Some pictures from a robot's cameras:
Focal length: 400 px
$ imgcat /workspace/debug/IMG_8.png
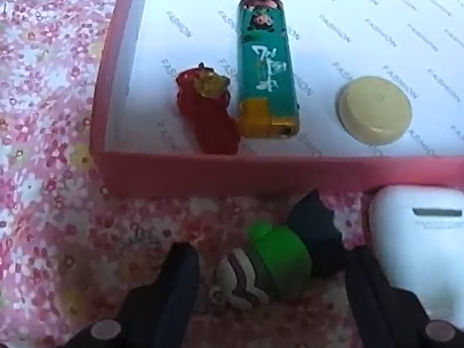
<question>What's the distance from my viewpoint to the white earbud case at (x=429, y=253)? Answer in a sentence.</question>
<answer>From where the picture was taken, the white earbud case at (x=429, y=253) is about 123 millimeters away.</answer>
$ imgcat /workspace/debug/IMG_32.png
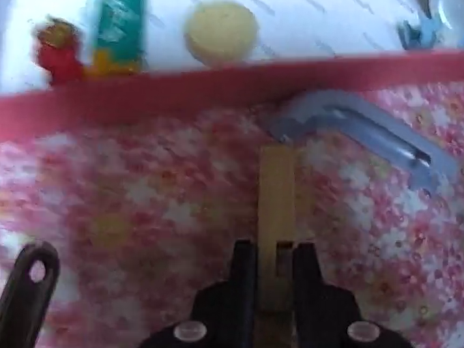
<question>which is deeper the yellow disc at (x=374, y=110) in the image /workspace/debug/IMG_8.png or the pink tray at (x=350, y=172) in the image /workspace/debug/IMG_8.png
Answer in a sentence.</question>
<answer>From the camera's viewpoint, the farther of the yellow disc at (x=374, y=110) in the image /workspace/debug/IMG_8.png and the pink tray at (x=350, y=172) in the image /workspace/debug/IMG_8.png is the yellow disc.</answer>
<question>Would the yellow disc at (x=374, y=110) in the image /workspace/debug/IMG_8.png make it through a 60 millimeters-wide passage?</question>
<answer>yes</answer>
